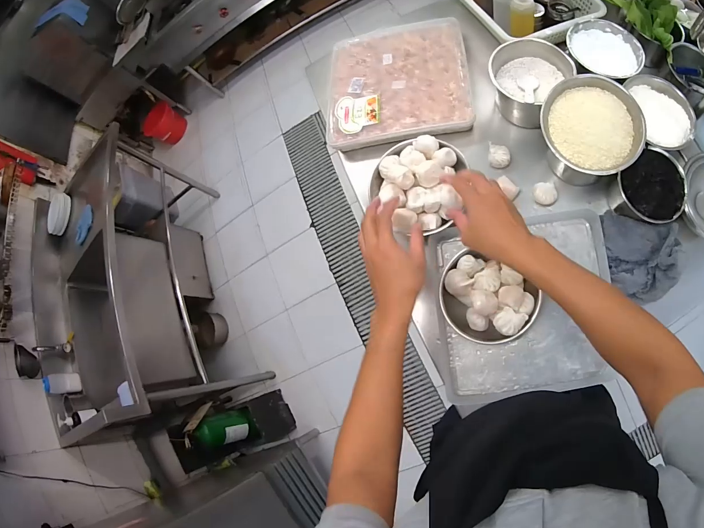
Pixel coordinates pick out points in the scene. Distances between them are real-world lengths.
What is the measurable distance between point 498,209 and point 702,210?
419 mm

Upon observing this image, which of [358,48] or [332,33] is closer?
[358,48]

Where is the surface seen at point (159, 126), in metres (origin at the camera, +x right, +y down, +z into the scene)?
(-1.298, -0.834, 1.893)

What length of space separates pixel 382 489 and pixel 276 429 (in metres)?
1.225

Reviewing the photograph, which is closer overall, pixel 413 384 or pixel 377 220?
pixel 377 220

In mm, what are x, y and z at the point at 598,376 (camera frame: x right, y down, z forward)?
(418, 207, 479)

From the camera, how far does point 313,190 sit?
1.569m

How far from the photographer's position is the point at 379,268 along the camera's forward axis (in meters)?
0.448

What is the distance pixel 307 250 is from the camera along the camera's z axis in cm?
155.1

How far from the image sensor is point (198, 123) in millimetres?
1982

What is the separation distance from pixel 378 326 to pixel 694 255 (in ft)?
1.854

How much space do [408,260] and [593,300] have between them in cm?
23.3

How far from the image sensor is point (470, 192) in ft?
1.409

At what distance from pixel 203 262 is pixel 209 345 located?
42.3cm

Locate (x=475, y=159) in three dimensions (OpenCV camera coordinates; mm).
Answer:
(219, -192, 591)

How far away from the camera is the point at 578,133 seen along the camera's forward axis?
411mm

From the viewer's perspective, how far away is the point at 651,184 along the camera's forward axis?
381mm

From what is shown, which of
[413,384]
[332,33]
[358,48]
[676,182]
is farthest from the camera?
[332,33]

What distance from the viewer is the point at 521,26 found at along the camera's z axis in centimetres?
49.7

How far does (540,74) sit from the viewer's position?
50.4 cm

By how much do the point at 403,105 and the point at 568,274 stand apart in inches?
17.65

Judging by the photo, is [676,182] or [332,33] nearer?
[676,182]

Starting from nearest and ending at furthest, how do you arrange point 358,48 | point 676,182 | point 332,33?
point 676,182
point 358,48
point 332,33
